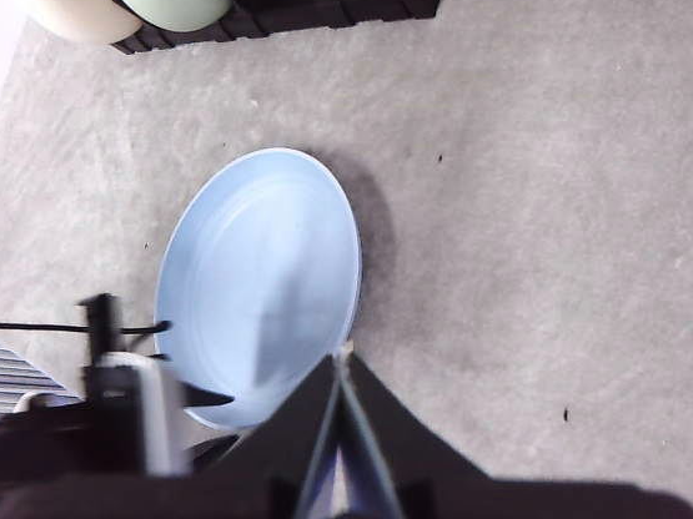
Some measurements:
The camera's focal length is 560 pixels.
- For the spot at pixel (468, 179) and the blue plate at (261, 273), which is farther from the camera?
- The blue plate at (261, 273)
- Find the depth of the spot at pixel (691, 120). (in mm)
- 275 mm
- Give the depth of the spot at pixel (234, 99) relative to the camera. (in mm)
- 498 mm
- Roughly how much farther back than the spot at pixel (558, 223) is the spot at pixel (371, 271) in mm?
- 66 mm
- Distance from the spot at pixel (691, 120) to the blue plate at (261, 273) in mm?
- 288 mm
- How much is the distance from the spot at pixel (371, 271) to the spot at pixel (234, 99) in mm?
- 230 mm
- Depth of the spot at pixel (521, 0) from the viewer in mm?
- 346 mm
